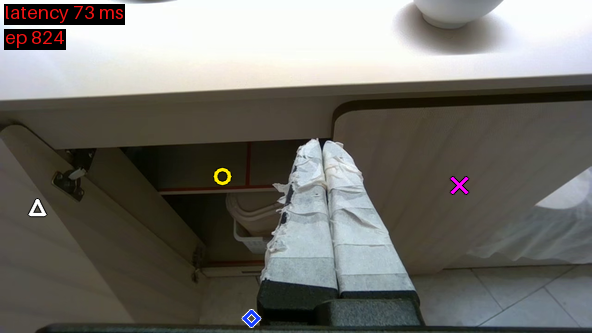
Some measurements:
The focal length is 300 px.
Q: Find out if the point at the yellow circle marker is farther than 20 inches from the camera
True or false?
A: True
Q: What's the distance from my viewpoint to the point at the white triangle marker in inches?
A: I'd estimate 15.7 inches.
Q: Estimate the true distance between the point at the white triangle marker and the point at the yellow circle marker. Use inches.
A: About 15.6 inches, straight-line.
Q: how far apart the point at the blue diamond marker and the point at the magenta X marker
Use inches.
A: Somewhere around 32.4 inches.
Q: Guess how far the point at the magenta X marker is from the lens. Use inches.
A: It's roughly 19.8 inches from the lens.
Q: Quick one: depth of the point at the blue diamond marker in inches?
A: Estimated at 40.2 inches.
